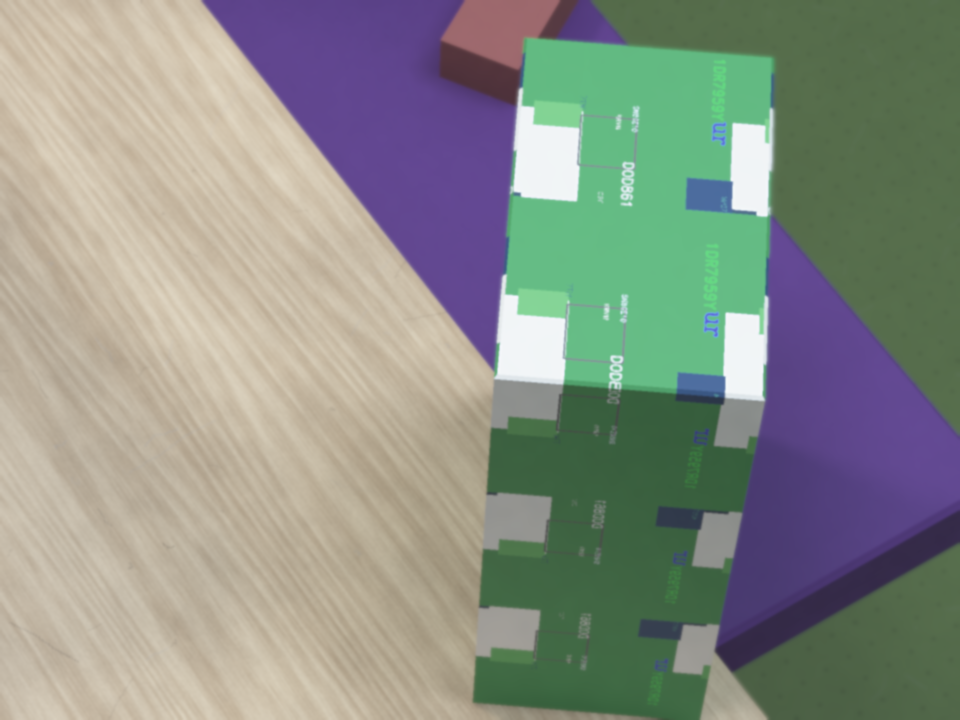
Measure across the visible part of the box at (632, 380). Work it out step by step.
Actual size: about 6.1 cm
Edges: (495, 370), (764, 391)
Size in the image = sqrt((764 - 495)^2 + (391 - 370)^2) = 270 px
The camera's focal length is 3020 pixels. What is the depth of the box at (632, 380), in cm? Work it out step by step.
Depth = focal length * actual size / size in the image = 3020 * 6.1 / 270 = 68.2 cm
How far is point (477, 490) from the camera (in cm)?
85.3
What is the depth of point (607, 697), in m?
0.806
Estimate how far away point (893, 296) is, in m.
1.894
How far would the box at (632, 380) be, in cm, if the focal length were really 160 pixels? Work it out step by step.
Depth = focal length * actual size / size in the image = 160 * 6.1 / 270 = 3.6 cm
